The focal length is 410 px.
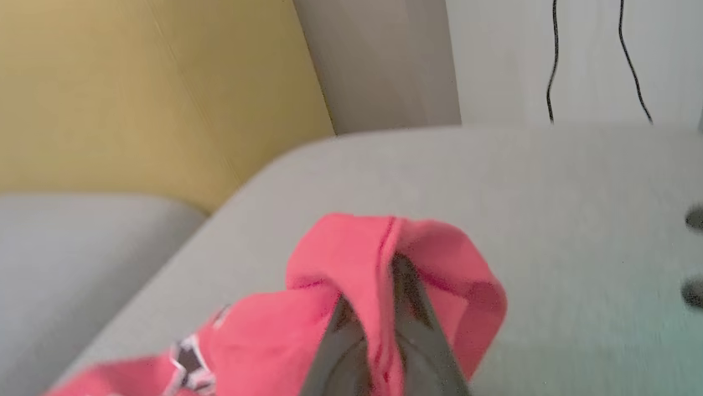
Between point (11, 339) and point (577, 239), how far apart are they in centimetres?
53.0

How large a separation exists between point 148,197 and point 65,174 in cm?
21.2

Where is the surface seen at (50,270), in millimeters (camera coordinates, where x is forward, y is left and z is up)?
(491, 353, -86)

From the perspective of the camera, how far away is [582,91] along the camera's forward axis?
0.86 metres

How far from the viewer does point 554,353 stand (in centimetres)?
20.4

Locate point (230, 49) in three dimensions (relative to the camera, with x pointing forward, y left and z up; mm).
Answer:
(580, 161, 198)

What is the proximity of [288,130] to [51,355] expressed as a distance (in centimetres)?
43.0

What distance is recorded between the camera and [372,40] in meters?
0.72

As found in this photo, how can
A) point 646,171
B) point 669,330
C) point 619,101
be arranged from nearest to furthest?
point 669,330
point 646,171
point 619,101

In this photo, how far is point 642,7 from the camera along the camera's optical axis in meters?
0.74

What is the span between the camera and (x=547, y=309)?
0.23m

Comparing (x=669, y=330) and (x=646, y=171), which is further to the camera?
(x=646, y=171)

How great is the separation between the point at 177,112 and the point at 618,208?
0.52 meters

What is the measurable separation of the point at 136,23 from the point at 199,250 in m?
0.29

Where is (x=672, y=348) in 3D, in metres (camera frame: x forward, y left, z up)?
(0.193, -0.168, -0.078)

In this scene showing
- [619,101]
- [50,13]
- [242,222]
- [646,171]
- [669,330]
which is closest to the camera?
[669,330]

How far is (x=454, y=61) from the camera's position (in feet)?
3.06

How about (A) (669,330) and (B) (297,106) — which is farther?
(B) (297,106)

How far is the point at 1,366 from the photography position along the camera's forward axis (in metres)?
0.39

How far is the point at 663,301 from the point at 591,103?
775 millimetres

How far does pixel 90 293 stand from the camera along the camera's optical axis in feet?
1.51

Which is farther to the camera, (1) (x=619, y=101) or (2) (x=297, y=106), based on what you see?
(1) (x=619, y=101)

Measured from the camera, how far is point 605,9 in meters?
0.76
